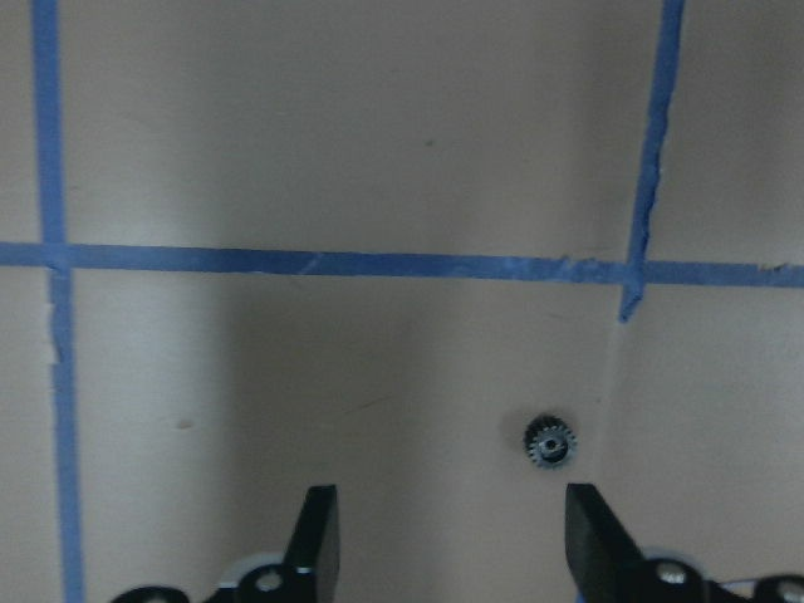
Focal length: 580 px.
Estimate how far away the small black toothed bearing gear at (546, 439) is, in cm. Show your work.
Real span ≈ 2.4 cm
Edge pixels: (530, 423), (568, 462)
Apparent span = √((568 − 530)² + (462 − 423)²) = 54 px
Depth = focal length × real span ÷ apparent span = 580 × 2.4 ÷ 54 = 25.8 cm
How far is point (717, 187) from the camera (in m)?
0.247
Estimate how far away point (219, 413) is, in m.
0.256
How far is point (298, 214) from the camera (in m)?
0.240
